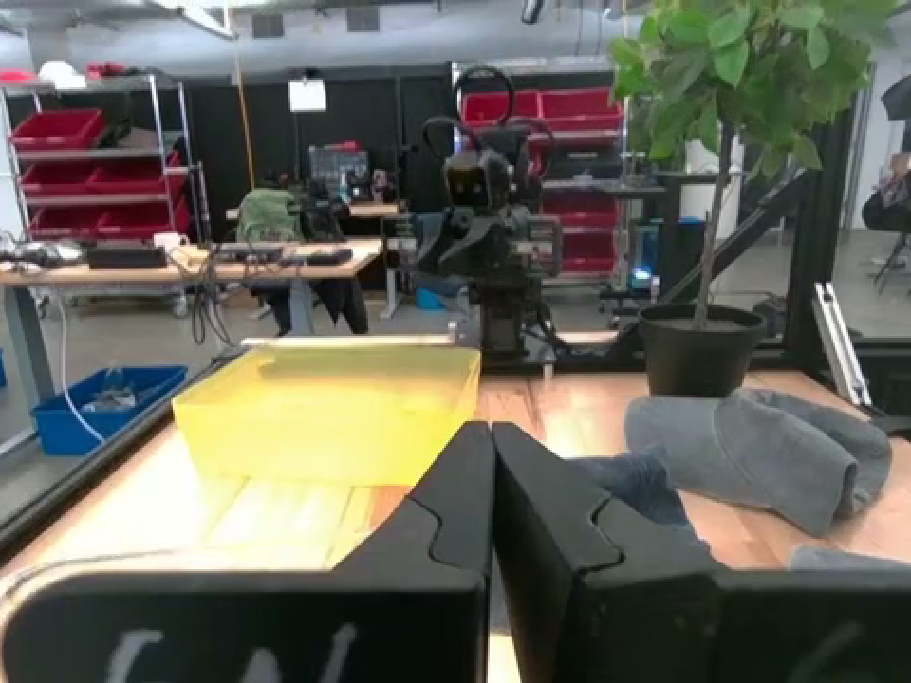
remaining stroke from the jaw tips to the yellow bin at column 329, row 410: 37.1 centimeters
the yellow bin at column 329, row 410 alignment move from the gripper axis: Left 10.1 centimeters, down 17.1 centimeters
